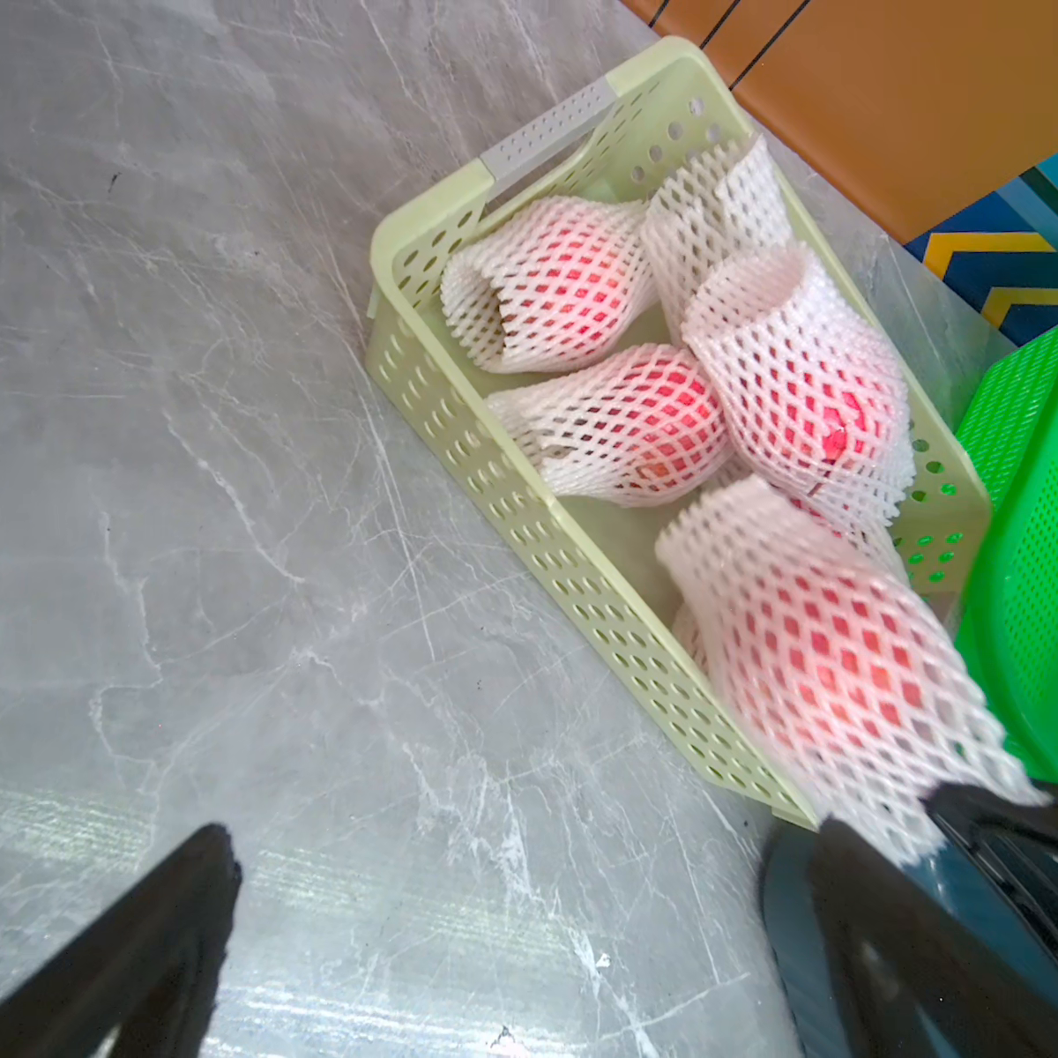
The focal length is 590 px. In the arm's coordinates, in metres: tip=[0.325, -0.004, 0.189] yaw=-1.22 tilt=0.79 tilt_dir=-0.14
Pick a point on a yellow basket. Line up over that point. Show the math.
Yellow basket: pixel (659, 108)
Where the gripper would land: (350, 734)
Offset right in the picture ~ 0.126 m
Offset up in the picture ~ 0.282 m
Picture right, in the arm's axes = (cos(yaw), sin(yaw)) = (cos(-1.22), sin(-1.22)) = (0.344, -0.939)
Picture up, in the arm's axes = (-sin(yaw), cos(yaw)) = (0.939, 0.344)
Move = offset right * picture right + offset up * picture up = 0.126 * (0.344, -0.939) + 0.282 * (0.939, 0.344) = (0.308, -0.021) m
New position = tip + move = (0.325, -0.004) + (0.308, -0.021) = (0.633, -0.025) m
Length of the move = sqrt(0.308**2 + (-0.021)**2) = 0.309 m
Lined up before moving (within 0.02 m)? 0.309 >= 0.02, so no
